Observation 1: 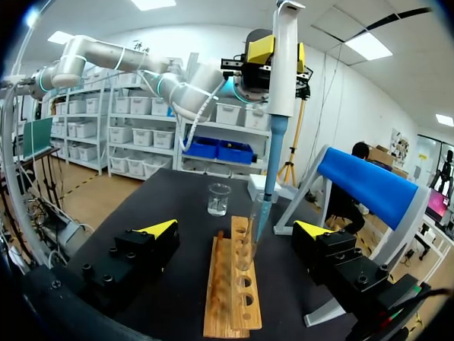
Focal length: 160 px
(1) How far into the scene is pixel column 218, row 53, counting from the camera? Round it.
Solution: 2.0 meters
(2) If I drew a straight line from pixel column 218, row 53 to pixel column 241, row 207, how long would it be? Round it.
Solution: 2.4 meters
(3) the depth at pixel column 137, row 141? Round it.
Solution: 1.9 meters
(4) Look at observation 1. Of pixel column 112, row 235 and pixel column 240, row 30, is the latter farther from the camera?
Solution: yes
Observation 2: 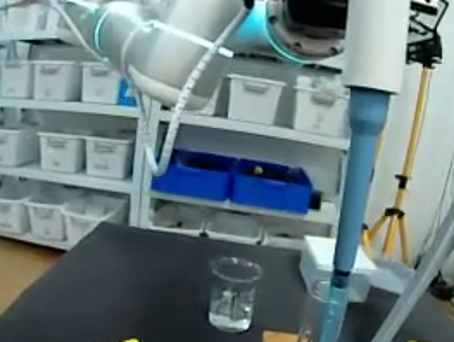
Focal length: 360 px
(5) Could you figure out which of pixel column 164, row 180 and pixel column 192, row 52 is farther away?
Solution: pixel column 164, row 180
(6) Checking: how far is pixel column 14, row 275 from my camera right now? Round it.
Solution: 1.8 meters
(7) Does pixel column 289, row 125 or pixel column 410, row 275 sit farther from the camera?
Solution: pixel column 289, row 125
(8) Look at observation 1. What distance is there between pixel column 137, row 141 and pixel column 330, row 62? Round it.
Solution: 3.4 meters
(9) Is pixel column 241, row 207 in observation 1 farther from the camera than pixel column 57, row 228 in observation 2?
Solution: no
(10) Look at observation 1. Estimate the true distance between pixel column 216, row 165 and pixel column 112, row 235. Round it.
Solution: 2.0 meters
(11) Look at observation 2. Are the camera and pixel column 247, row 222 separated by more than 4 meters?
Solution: no
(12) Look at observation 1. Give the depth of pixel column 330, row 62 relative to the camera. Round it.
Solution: 1.9 meters
